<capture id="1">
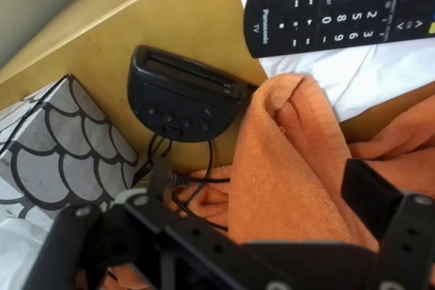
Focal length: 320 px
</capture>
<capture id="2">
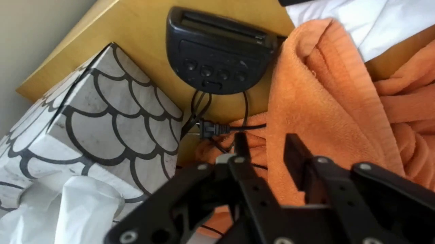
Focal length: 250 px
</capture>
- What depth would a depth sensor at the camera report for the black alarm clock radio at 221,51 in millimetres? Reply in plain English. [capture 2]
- The distance between the lens and the black alarm clock radio at 221,51 is 208 mm.
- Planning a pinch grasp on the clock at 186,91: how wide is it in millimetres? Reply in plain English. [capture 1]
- The clock at 186,91 has a width of 93 mm.
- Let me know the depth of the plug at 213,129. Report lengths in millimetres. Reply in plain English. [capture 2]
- The plug at 213,129 lies at roughly 298 mm from the camera.
